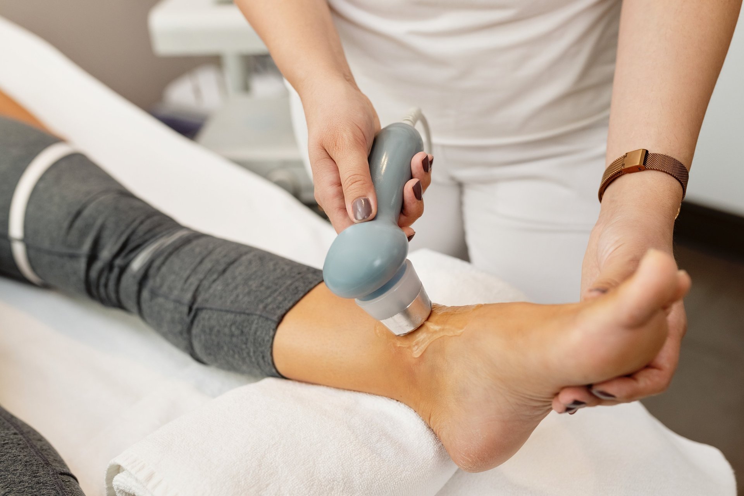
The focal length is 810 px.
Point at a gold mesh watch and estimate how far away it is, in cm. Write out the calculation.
Pixel: (644, 164)
Edges: (605, 170), (686, 167)
Apparent size = √((686 - 605)² + (170 - 167)²) = 81 px
Actual size ≈ 6.0 cm
Depth = focal length × actual size / apparent size = 810 × 6.0 / 81 = 60.0 cm
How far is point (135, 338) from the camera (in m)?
0.823
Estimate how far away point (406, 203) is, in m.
0.582
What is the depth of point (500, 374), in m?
0.522
